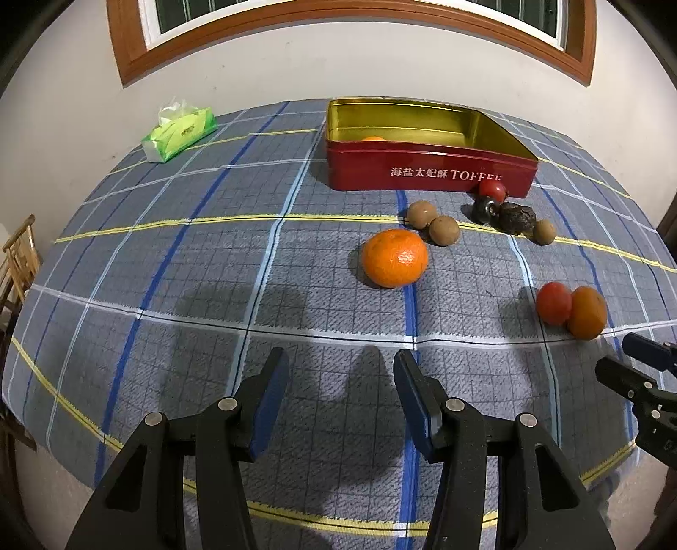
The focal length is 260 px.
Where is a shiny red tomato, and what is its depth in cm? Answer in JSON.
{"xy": [490, 188], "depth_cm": 21.2}
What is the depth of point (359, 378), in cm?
14.0
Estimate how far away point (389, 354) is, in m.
0.148
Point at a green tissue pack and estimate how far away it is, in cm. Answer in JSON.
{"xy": [182, 125], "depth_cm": 33.9}
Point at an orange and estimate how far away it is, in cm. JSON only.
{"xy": [396, 254], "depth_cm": 15.2}
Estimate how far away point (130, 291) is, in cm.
18.5
